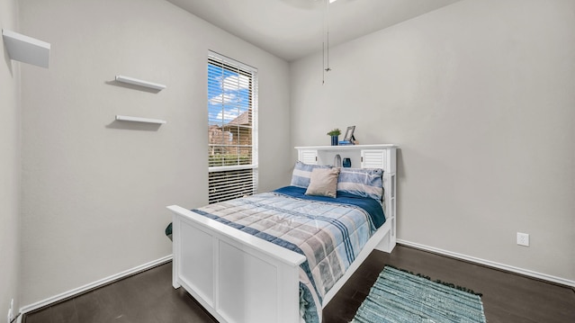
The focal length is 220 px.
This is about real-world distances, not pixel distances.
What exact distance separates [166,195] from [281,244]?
177 centimetres

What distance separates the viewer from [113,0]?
2.10 m

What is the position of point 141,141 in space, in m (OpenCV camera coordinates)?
(-1.52, -0.21, 2.30)

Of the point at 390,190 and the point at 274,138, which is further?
the point at 274,138

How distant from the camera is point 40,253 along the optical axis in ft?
5.78

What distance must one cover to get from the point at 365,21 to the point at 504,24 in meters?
1.40

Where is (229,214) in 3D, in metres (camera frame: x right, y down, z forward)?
(-0.51, 0.46, 1.91)

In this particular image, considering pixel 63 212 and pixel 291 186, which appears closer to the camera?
pixel 63 212

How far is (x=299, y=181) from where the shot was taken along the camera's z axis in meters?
3.12

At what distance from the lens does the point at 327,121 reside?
11.9 feet

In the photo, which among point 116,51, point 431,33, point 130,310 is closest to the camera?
point 130,310

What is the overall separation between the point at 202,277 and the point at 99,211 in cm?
122

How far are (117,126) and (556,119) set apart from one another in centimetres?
415

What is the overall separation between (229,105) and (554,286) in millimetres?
3983

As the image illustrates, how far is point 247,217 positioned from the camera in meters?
1.85

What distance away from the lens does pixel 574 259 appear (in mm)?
2008

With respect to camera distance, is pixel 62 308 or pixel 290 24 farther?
pixel 290 24

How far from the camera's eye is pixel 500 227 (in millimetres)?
2320

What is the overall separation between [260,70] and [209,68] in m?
0.91

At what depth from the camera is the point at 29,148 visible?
5.60ft

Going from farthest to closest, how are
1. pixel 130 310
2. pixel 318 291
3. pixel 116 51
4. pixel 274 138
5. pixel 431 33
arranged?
pixel 274 138
pixel 431 33
pixel 116 51
pixel 130 310
pixel 318 291

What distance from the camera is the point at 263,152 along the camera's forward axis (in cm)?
366

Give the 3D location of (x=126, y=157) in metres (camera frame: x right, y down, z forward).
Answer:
(-1.60, -0.05, 2.20)
